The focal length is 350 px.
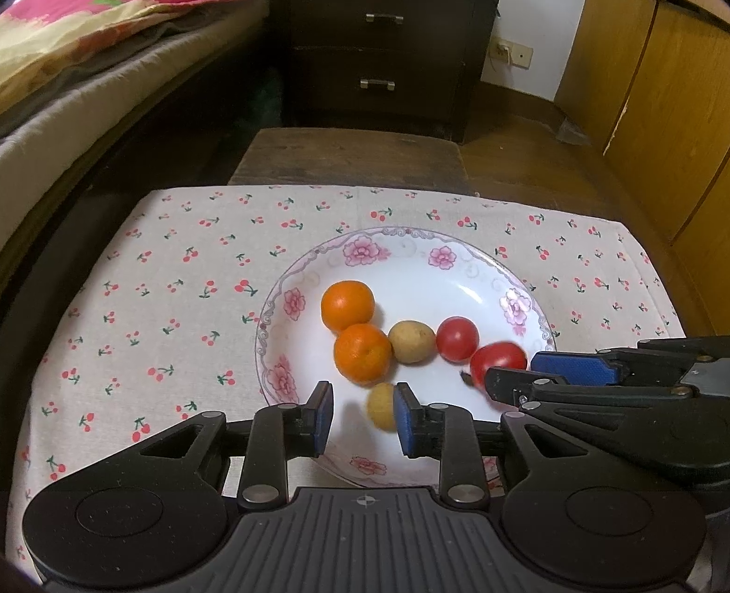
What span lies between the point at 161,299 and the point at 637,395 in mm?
293

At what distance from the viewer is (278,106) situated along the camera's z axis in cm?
82.7

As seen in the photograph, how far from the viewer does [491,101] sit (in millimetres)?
1149

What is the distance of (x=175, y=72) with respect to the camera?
348mm

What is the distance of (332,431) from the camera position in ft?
0.594

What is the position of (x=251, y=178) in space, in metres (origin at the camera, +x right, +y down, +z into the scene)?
(-0.126, -0.132, 0.358)

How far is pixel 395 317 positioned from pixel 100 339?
0.224 meters

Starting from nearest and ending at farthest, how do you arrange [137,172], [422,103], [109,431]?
1. [109,431]
2. [137,172]
3. [422,103]

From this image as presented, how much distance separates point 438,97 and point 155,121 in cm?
76.1

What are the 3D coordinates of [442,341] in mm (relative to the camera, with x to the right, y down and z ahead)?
(48, 28, 213)

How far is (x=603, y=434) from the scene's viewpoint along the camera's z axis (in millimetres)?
73

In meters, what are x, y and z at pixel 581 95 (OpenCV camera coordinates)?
(0.769, -0.729, 0.914)

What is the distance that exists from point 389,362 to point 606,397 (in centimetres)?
12.6

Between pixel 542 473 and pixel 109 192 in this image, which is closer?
pixel 542 473

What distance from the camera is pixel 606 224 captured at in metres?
0.336

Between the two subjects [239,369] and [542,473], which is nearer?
[542,473]

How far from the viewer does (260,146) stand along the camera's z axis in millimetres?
406

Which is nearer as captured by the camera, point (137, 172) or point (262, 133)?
point (137, 172)

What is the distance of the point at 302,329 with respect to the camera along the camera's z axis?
219mm

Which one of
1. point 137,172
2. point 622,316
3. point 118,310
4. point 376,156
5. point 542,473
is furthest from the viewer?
point 376,156

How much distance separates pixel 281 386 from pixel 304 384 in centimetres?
1.8

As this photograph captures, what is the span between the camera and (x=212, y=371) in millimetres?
207
